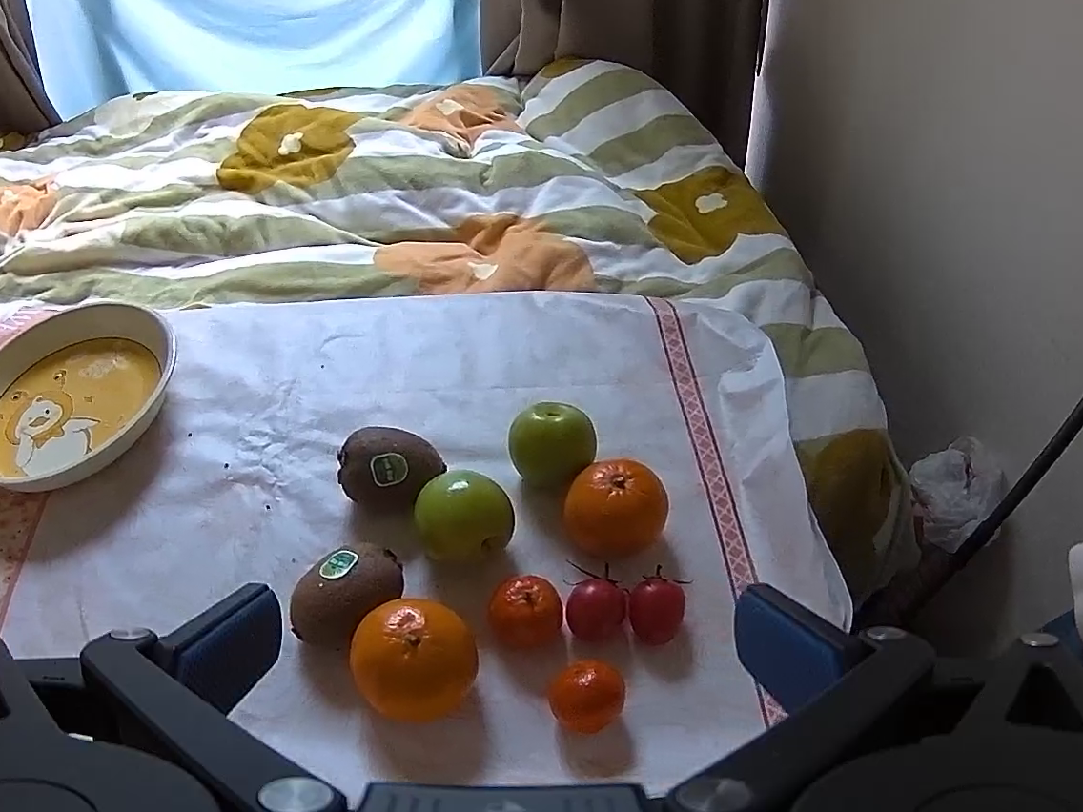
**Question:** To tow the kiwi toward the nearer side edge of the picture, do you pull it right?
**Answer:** No

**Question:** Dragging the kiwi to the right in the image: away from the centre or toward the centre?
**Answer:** Toward the centre

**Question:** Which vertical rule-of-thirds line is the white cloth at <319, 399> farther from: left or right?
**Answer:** Right

